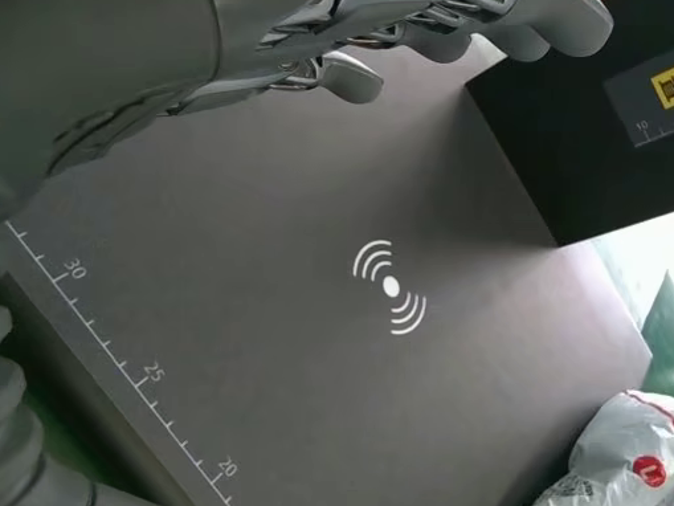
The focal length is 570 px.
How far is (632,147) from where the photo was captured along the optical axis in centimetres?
32.2

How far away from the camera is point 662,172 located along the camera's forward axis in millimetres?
316

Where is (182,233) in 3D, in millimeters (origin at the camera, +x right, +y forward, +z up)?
(-60, 237, 8)

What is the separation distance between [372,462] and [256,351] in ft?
0.247

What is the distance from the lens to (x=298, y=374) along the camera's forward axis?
0.821 ft

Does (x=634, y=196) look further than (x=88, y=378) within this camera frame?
Yes

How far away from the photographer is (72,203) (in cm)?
21.4

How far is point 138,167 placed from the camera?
234 mm

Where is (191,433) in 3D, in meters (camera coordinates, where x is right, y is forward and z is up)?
(-0.051, 0.215, -0.065)

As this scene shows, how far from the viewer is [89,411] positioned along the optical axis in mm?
205

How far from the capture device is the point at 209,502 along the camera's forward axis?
212 mm

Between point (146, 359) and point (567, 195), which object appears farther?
point (567, 195)

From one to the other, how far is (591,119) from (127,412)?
292 millimetres

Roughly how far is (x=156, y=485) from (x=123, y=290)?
0.068 meters

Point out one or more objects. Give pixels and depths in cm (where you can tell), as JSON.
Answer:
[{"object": "plate", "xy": [298, 317], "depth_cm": 25.9}, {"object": "package", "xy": [654, 476]}]

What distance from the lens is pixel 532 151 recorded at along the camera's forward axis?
371 mm
